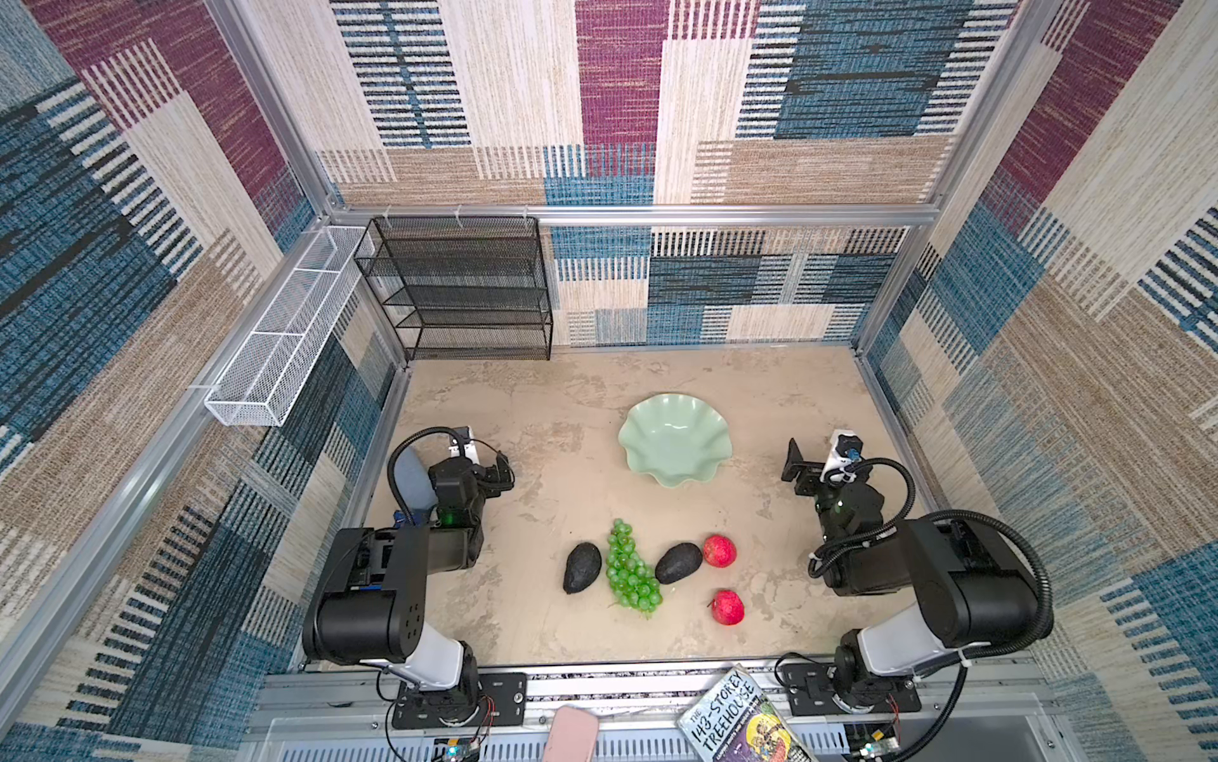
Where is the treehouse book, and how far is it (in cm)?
(734, 721), 70.9 cm
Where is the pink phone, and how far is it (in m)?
(574, 734), 0.701 m
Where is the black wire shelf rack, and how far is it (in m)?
(452, 287), 1.125 m
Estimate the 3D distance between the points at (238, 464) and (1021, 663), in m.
1.29
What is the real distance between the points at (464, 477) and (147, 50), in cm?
66.8
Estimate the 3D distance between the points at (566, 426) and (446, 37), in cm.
72.8
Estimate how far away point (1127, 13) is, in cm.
61.3
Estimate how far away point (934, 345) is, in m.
1.00
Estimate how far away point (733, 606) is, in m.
0.79
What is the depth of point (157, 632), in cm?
59.6
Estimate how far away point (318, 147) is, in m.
0.87
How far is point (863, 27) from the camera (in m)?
0.74
